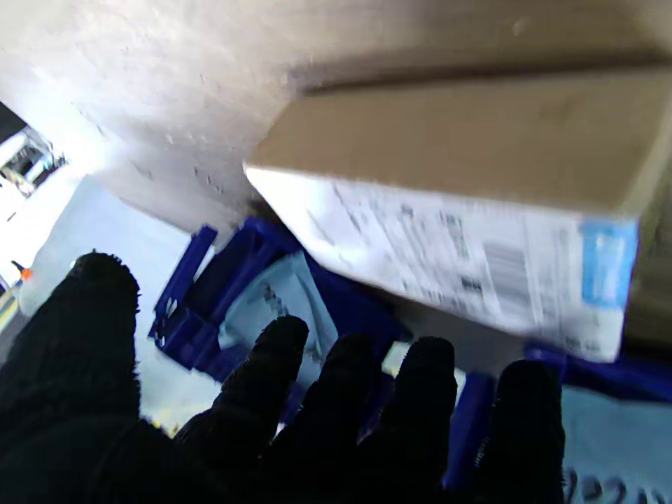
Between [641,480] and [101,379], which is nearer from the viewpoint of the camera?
[101,379]

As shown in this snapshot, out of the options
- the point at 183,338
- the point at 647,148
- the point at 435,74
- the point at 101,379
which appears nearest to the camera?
the point at 101,379

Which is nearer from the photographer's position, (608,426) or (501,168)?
(501,168)

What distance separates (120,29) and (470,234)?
221 millimetres

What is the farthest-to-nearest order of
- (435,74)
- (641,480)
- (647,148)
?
(641,480)
(435,74)
(647,148)

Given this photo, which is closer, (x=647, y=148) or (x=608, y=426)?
(x=647, y=148)

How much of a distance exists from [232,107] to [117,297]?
0.540ft

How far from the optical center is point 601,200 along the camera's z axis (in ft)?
0.28

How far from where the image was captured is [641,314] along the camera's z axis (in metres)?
0.18

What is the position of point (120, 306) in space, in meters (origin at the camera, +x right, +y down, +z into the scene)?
(-0.045, 0.012, 0.076)

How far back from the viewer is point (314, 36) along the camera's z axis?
14.1 cm

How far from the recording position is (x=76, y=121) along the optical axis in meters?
0.44

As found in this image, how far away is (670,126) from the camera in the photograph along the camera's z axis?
0.09m

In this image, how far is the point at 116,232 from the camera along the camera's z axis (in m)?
0.83

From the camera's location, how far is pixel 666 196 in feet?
0.40

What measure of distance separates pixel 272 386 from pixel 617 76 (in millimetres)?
123

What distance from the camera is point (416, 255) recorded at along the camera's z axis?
0.457ft

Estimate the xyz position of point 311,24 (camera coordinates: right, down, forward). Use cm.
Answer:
(-0.9, -8.1, 13.7)

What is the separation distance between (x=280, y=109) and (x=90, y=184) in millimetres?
918

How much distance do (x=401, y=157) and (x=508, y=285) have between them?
51mm

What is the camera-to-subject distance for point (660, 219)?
13.1 centimetres

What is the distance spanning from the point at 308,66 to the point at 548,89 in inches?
3.52

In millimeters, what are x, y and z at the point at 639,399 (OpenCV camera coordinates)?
(140, 69, 189)
